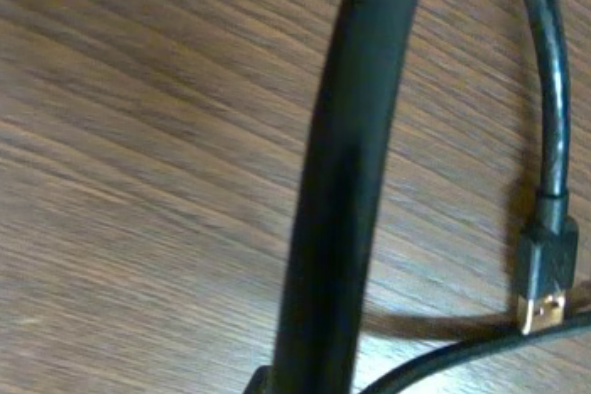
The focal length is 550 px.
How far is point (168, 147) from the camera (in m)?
0.122
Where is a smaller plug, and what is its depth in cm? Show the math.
Pixel: (546, 256)
Opposite edges: (515, 263), (574, 263)
Apparent size = 574 - 515 = 59 px
Actual size ≈ 1.6 cm
Distance from the camera = focal length · actual size / apparent size = 550 · 1.6 / 59 = 14.9 cm
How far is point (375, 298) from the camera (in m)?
0.144
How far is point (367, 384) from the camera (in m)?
0.153
